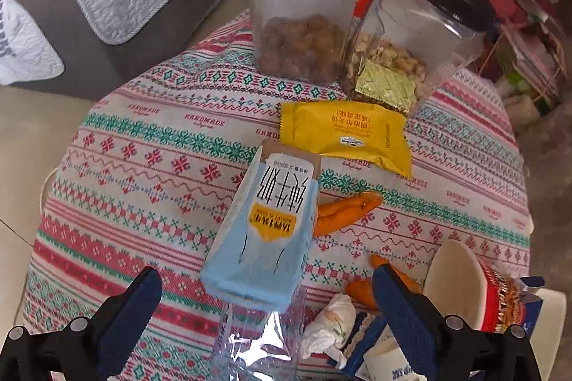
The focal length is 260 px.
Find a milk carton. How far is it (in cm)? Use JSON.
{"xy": [263, 226], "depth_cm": 15.2}
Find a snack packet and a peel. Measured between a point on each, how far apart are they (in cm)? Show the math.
Snack packet: pixel (346, 137), depth ~ 23.0 cm
Peel: pixel (346, 211), depth ~ 20.2 cm
Difference across the image ~ 6.8 cm
Depth difference = 23.0 - 20.2 = 2.8 cm
Distance = sqrt(difference across the image**2 + depth difference**2) = sqrt(6.8**2 + 2.8**2) = 7.4 cm
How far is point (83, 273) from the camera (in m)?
0.19
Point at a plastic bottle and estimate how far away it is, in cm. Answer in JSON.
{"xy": [255, 374], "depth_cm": 15.0}
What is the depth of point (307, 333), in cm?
17.7
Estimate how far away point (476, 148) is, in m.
0.26
